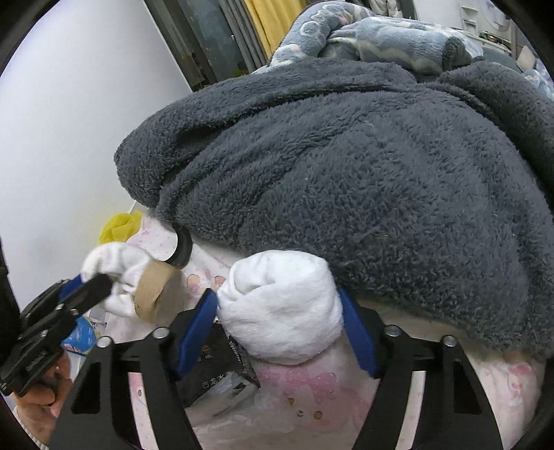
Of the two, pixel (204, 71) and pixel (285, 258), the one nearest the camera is pixel (285, 258).
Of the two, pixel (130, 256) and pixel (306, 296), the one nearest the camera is pixel (306, 296).
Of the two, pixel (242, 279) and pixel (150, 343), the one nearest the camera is pixel (150, 343).
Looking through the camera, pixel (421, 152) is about 0.091 m away.
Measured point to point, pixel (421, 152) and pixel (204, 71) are 2.365 m apart.
